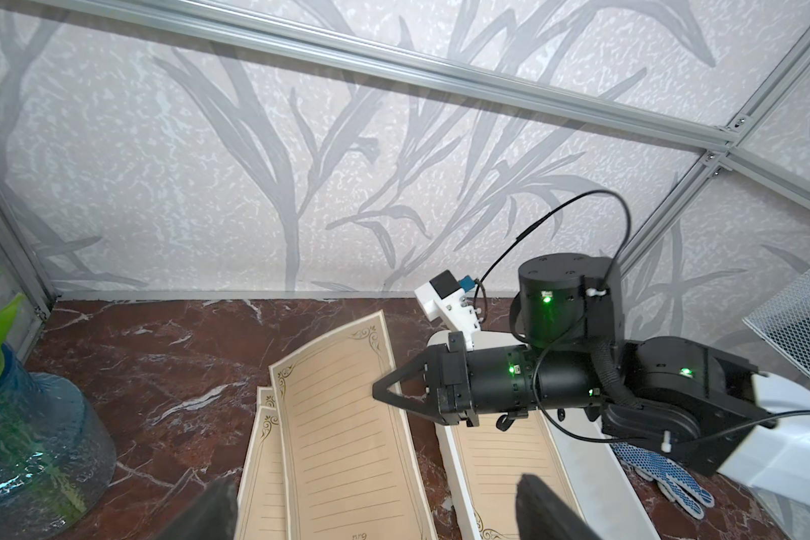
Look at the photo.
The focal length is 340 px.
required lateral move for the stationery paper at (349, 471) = left
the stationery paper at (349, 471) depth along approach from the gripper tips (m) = 0.184
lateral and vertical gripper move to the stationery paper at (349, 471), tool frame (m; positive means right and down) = (-0.028, 0.228)
